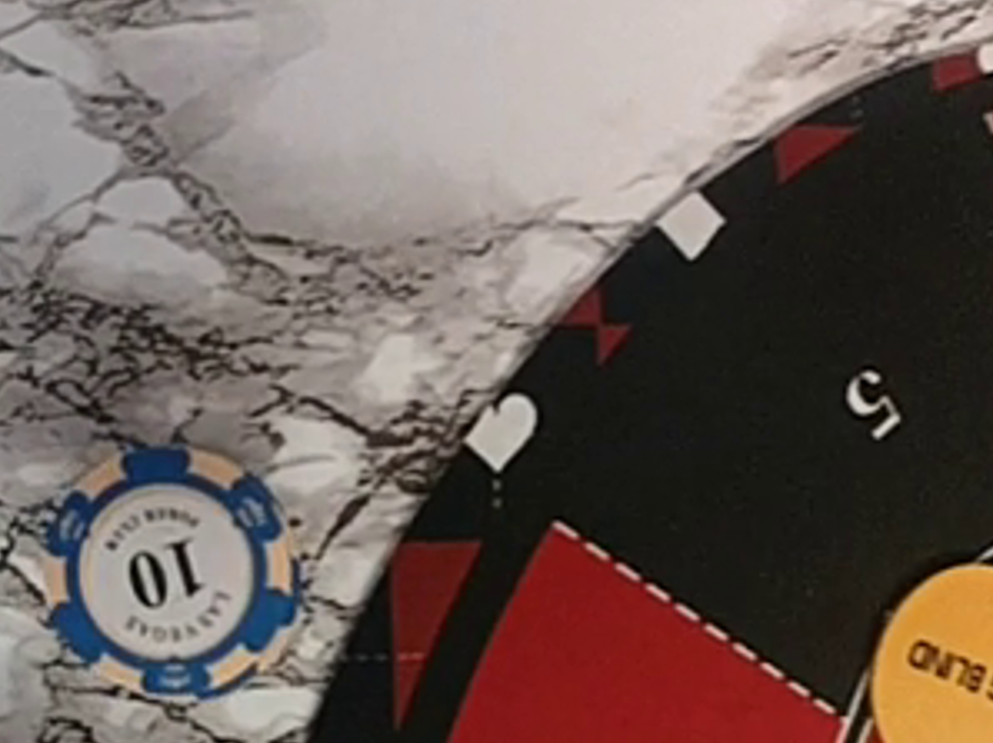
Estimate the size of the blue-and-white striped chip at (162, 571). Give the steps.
True span ≈ 4.1 cm
Edge pixels: (44, 571), (298, 571)
Span in pixels = 298 − 44 = 254 px
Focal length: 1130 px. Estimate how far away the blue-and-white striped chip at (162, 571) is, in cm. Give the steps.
Depth = focal length × true span / span in pixels = 1130 × 4.1 / 254 = 18.2 cm
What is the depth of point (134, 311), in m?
0.22
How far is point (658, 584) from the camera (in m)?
0.22
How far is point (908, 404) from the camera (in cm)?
22.0
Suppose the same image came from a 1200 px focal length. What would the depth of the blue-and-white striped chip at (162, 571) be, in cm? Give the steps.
Depth = focal length × true span / span in pixels = 1200 × 4.1 / 254 = 19.4 cm
